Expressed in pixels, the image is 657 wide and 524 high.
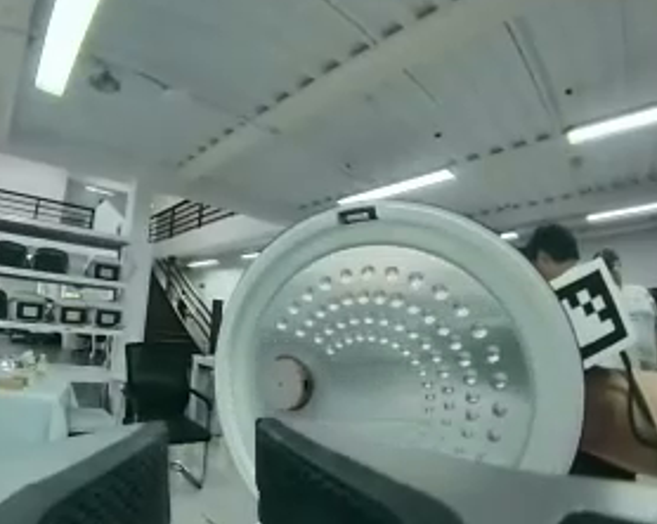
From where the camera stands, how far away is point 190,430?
2055 millimetres

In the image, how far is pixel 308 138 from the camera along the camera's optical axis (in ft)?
10.576

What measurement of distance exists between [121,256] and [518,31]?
366.5cm

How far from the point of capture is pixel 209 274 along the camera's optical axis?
5819 millimetres

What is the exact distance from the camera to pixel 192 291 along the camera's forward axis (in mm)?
5807

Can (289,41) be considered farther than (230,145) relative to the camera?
No

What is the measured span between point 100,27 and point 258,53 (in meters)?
1.014

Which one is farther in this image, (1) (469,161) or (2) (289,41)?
(1) (469,161)

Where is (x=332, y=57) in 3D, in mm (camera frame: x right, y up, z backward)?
(81, 1343, -2216)

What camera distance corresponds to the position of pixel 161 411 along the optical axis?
217.1 cm

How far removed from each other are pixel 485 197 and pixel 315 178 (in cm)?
239.1

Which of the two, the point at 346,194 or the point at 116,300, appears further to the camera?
the point at 346,194

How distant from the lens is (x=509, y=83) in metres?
2.536

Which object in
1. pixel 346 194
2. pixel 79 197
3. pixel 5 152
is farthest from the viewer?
pixel 79 197

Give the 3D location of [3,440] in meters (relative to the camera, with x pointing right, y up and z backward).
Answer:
(-1.698, -1.042, -1.300)

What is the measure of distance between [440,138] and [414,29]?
4.864 feet

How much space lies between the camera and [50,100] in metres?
2.092

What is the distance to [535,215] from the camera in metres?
5.236

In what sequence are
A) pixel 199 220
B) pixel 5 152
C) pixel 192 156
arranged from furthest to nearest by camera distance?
pixel 199 220, pixel 192 156, pixel 5 152

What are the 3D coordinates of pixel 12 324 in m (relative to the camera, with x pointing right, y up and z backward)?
(-2.381, -0.524, -2.017)

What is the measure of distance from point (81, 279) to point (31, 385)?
45.15 inches

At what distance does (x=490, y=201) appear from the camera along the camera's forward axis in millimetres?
5039

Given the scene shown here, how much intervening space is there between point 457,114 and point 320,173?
5.211 feet
